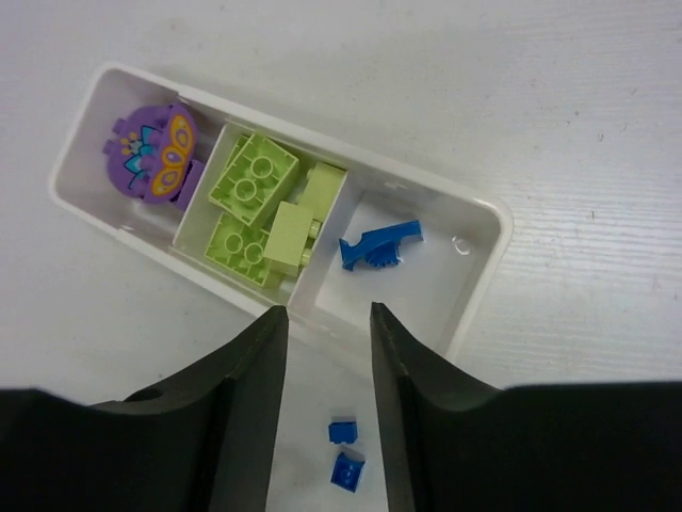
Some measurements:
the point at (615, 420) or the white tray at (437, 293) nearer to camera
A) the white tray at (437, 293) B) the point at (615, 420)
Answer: B) the point at (615, 420)
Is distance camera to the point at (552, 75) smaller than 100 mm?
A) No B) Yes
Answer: A) No
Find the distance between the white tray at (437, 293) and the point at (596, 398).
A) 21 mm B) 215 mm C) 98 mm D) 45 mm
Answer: B) 215 mm
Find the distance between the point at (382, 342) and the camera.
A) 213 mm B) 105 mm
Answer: B) 105 mm
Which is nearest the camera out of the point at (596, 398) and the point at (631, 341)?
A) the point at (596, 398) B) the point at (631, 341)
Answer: A) the point at (596, 398)
